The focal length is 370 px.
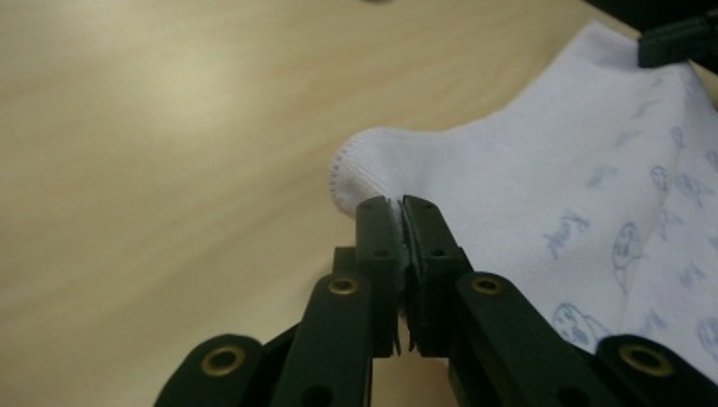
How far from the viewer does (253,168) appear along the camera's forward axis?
194 mm

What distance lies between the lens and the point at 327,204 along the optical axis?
0.621 ft

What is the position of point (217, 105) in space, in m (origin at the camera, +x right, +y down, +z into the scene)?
(-0.083, -0.058, 0.216)

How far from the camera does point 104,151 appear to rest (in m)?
0.183

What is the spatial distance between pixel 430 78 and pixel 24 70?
0.250 meters

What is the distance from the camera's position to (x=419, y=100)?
0.254 m

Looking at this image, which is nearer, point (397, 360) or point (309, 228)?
point (397, 360)

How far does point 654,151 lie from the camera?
229 millimetres

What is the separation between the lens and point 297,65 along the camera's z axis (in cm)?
25.2

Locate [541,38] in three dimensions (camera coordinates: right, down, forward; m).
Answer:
(0.172, -0.157, 0.346)

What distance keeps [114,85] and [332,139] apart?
0.129 metres

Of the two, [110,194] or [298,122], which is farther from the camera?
[298,122]

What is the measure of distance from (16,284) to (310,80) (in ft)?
0.602

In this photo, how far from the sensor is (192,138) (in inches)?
7.81

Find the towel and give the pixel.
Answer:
[525,195]

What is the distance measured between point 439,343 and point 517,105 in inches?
9.20

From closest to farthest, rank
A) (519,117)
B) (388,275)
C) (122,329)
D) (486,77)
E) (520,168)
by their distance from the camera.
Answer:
(388,275) < (122,329) < (520,168) < (519,117) < (486,77)

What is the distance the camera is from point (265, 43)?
0.260m
